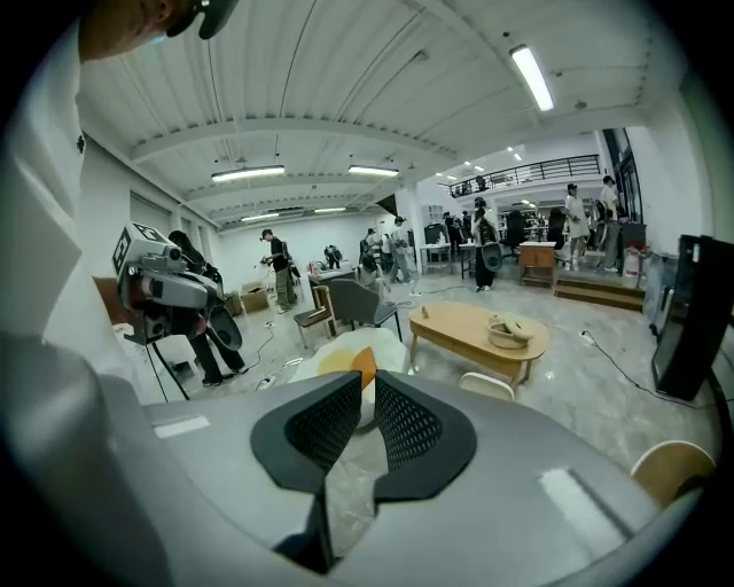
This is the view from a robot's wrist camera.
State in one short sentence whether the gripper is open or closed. The gripper is nearly closed, with its fingertips close together.
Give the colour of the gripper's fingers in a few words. Black or dark grey
Give me the depth of the surface at <359, 235>. Give it in centimeters. Use a full sentence. The distance from the camera to the surface at <359, 235> is 534 cm.
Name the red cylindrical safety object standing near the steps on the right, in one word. Extinguisher
Which object lies further away from the lens, the spot located at <520, 327> or the surface at <452, 304>? Use a full sentence. Checking the spot located at <520, 327> against the surface at <452, 304>, the farther from the camera turns out to be the surface at <452, 304>.
quick check: the surface at <343, 227> or the surface at <313, 314> closer to cam? Use a full sentence. Of the surface at <343, 227> and the surface at <313, 314>, the shallower in depth is the surface at <313, 314>.
distance camera the low wooden table located at <477, 333>
Give it in centimeters. Use a full sentence. The camera is separated from the low wooden table located at <477, 333> by 92 cm.
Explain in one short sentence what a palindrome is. A palindrome is a word or phrase that reads the same forwards and backwards.
